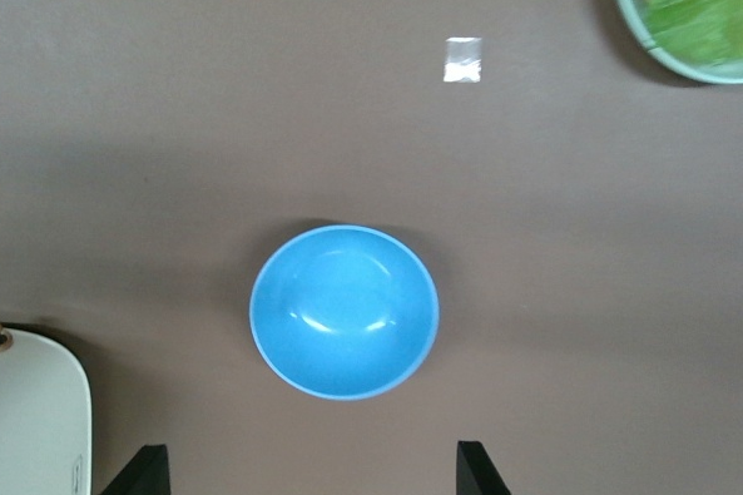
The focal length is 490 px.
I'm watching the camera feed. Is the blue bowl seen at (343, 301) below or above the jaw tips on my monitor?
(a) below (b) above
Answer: (b)
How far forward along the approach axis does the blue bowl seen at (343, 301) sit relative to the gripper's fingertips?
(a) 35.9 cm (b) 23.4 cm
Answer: (b)
